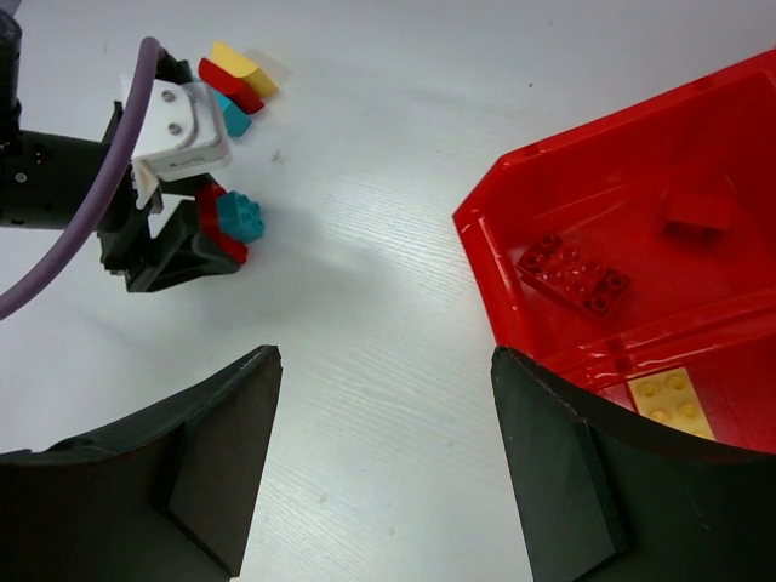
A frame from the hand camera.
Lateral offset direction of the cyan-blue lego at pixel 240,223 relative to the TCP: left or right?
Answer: left
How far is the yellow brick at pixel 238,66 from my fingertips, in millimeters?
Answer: around 361 mm
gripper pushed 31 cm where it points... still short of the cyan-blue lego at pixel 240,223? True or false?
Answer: false
